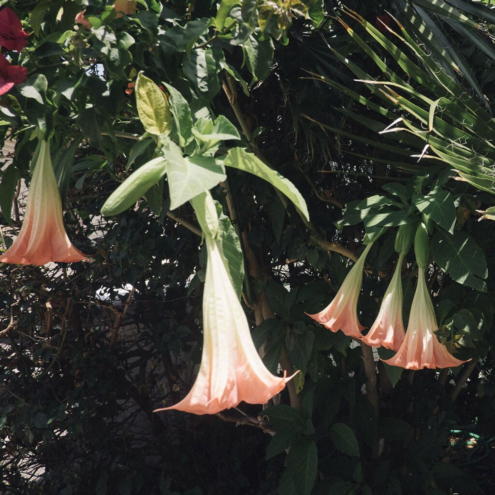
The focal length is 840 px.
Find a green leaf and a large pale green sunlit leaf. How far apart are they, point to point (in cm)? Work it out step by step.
Green leaf: pixel (230, 251), depth ≈ 120.1 cm
Large pale green sunlit leaf: pixel (267, 175), depth ≈ 114.0 cm
Gap in the image plane ≈ 11.5 cm
Depth gap = 120.1 − 114.0 = 6.1 cm
Total distance = √(gap in the image plane² + depth gap²) = √(11.5² + 6.1²) = 13.0 cm
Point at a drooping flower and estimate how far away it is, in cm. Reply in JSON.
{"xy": [226, 351], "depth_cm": 112.3}
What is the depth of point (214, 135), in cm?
118.6
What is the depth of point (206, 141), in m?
1.20
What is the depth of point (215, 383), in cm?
110.4
